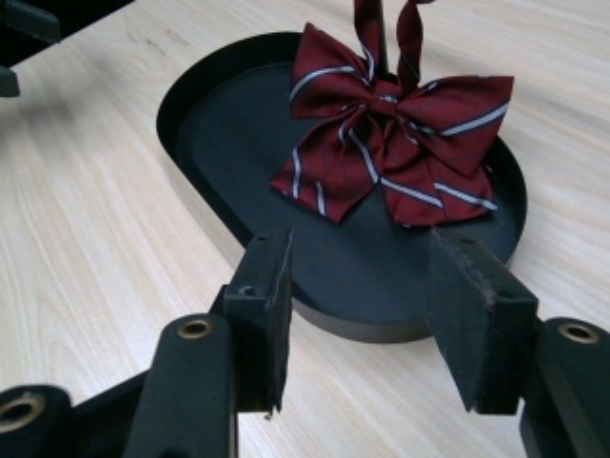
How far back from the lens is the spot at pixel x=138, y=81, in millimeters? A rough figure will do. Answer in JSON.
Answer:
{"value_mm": 423}
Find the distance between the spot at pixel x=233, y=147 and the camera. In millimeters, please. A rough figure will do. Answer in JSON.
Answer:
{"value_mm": 324}
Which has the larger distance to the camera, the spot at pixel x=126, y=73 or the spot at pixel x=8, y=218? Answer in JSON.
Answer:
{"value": "spot at pixel x=126, y=73"}
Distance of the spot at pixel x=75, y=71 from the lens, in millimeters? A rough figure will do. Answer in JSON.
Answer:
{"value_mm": 465}
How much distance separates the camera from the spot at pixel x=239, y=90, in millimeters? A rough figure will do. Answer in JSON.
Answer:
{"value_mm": 367}
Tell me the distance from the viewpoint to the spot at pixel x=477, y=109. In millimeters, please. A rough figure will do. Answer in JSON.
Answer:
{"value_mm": 223}
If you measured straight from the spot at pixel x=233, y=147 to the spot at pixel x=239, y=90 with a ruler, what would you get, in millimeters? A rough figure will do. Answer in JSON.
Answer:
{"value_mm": 73}
